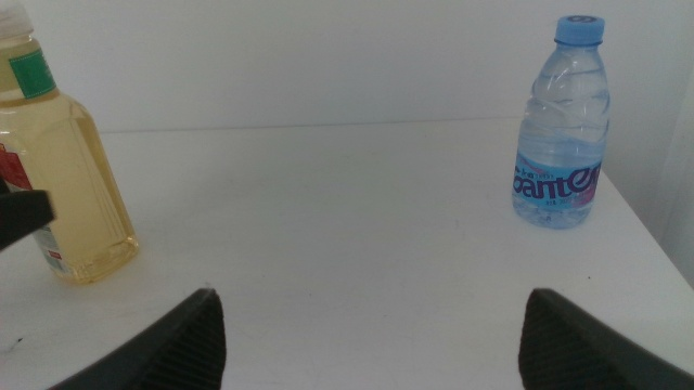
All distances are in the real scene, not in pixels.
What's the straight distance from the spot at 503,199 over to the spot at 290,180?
21.3 cm
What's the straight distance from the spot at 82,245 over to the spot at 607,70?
57.2 cm
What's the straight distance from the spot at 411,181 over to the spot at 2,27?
35.2 cm
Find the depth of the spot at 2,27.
29.8 cm
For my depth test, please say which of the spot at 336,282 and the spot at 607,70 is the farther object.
the spot at 607,70
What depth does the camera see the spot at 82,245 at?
37.2 cm
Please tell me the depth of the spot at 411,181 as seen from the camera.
49.9 cm
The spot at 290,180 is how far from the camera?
51.1 cm
